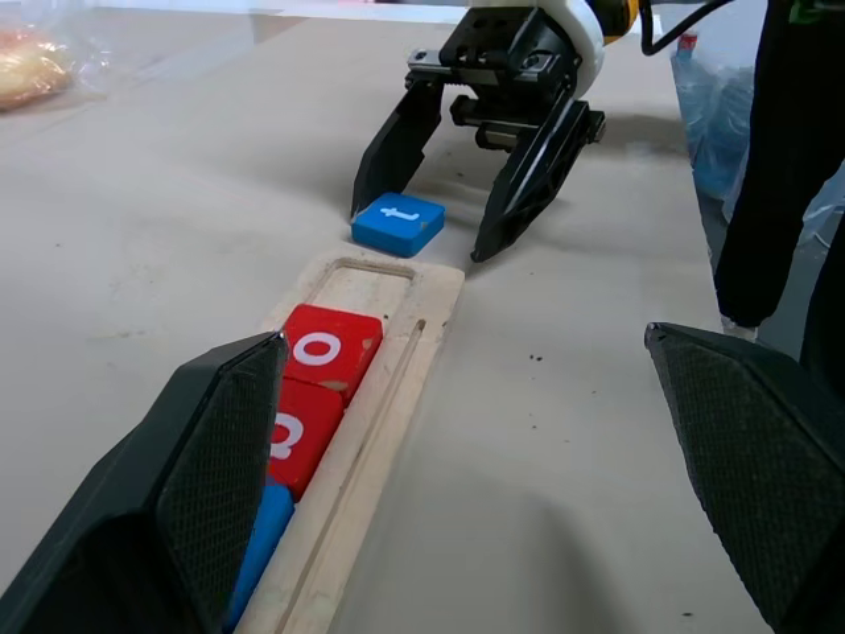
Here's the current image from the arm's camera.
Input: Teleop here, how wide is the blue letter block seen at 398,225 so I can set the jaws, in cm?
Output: 3.3
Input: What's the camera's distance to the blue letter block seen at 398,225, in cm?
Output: 21.6
